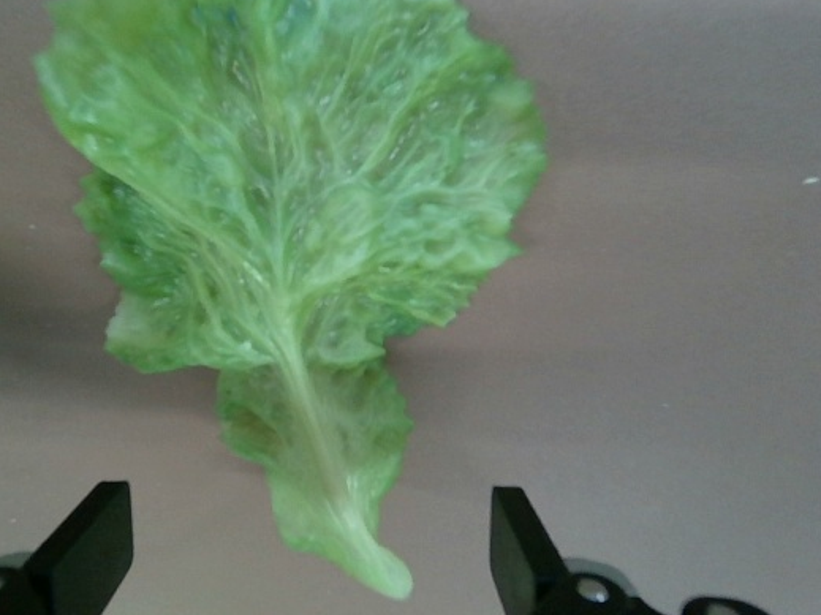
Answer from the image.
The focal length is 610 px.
The lettuce leaf @ <315, 155> sits 0.090 m from the gripper's fingertips.
